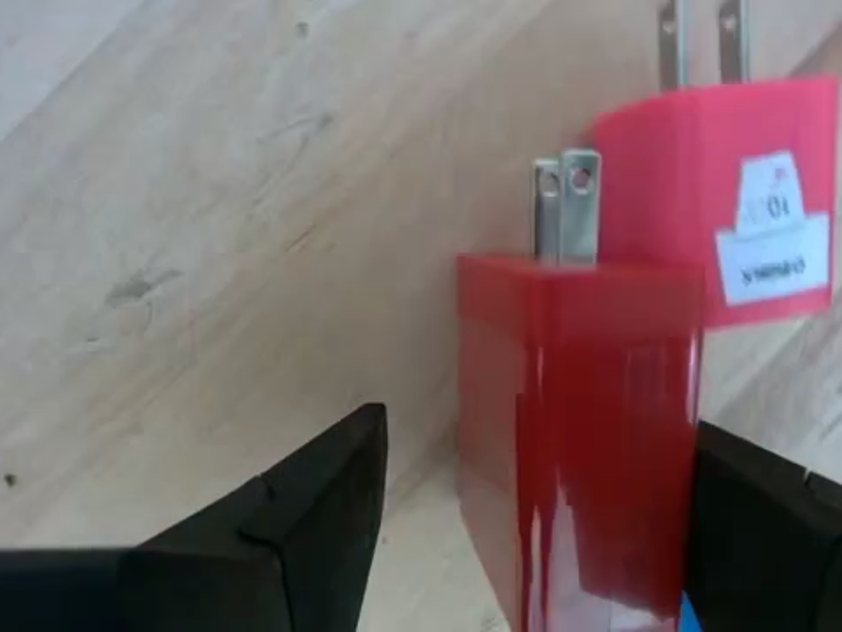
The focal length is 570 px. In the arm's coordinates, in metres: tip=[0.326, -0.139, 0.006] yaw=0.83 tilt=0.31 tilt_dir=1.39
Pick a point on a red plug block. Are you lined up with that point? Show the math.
Red plug block: pixel (583, 404)
Where the gripper would land: (509, 421)
Offset right in the image: about -0.002 m
Offset up in the image: about 0.014 m
Image right, in the arm's axes = (cos(yaw), sin(yaw)) = (cos(0.83), sin(0.83)) = (0.675, 0.738)
Image up, in the arm's axes = (-sin(yaw), cos(yaw)) = (-0.738, 0.675)
Move = offset right * image right + offset up * image up = -0.002 * (0.675, 0.738) + 0.014 * (-0.738, 0.675) = (-0.012, 0.008) m
Goal = tip + move = (0.326, -0.139) + (-0.012, 0.008) = (0.314, -0.131) m
Length of the move = sqrt((-0.012)^2 + 0.008^2) = 0.014 m
Lined up (within 0.02 m)? 0.014 < 0.02, so yes
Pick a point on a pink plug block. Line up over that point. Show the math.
Pink plug block: pixel (734, 193)
Where the gripper would land: (509, 421)
Offset right in the image: about 0.029 m
Offset up in the image: about 0.042 m
Image right, in the arm's axes = (cos(yaw), sin(yaw)) = (cos(0.83), sin(0.83)) = (0.675, 0.738)
Image up, in the arm's axes = (-sin(yaw), cos(yaw)) = (-0.738, 0.675)
Move = offset right * image right + offset up * image up = 0.029 * (0.675, 0.738) + 0.042 * (-0.738, 0.675) = (-0.011, 0.050) m
Goal = tip + move = (0.326, -0.139) + (-0.011, 0.050) = (0.315, -0.089) m
Length of the move = sqrt((-0.011)^2 + 0.050^2) = 0.051 m
Lined up already (within 0.02 m)? 0.051 >= 0.02, so no
